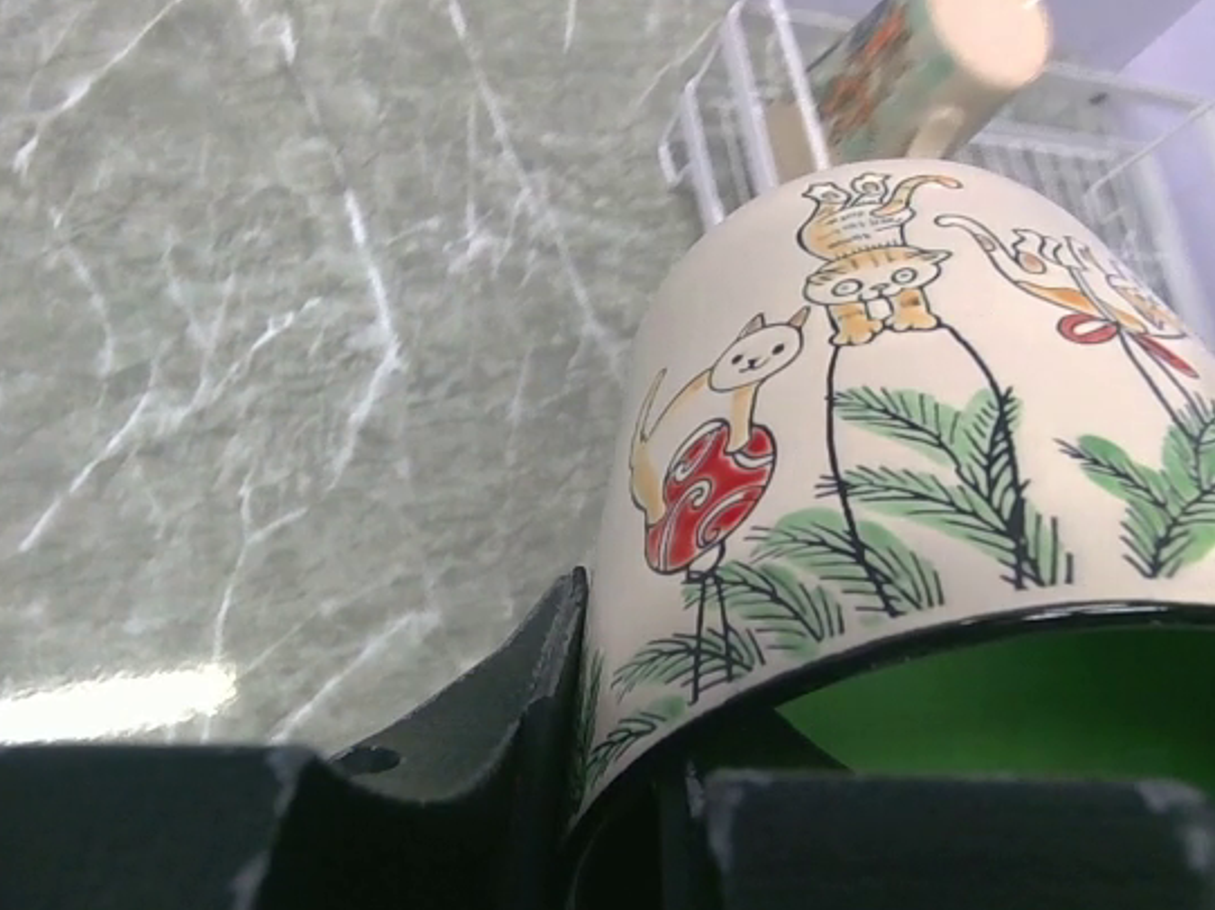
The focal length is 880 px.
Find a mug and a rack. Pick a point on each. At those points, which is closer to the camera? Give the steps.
Mug: pixel (919, 77), depth ≈ 40.6 cm
Rack: pixel (1189, 180), depth ≈ 76.1 cm
Comparison: 40.6 < 76.1
Answer: mug
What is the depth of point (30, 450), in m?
0.364
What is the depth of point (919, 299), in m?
0.101
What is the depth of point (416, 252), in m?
0.461
